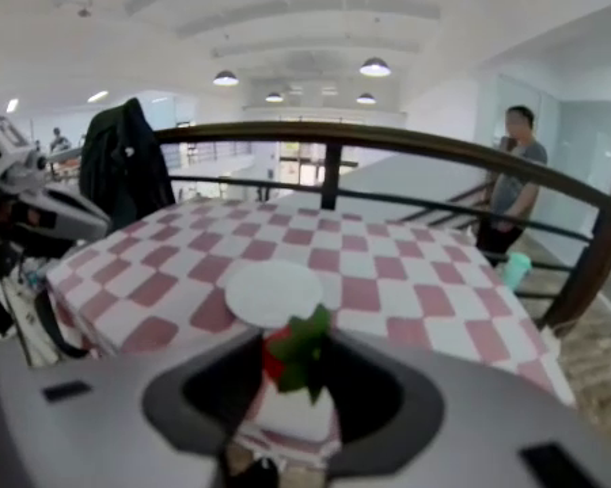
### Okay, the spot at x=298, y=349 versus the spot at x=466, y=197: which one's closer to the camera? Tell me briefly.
Pretty sure it's the spot at x=298, y=349.

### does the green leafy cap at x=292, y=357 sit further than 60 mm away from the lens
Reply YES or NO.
YES

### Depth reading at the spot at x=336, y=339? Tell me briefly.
The depth is 97 mm.

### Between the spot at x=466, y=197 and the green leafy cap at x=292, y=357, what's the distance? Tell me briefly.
Straight line: 2452 mm.

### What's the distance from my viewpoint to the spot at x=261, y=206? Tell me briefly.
652 mm or so.

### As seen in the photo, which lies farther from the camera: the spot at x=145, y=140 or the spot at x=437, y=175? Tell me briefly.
The spot at x=437, y=175 is more distant.

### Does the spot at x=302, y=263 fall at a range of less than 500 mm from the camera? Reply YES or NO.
YES

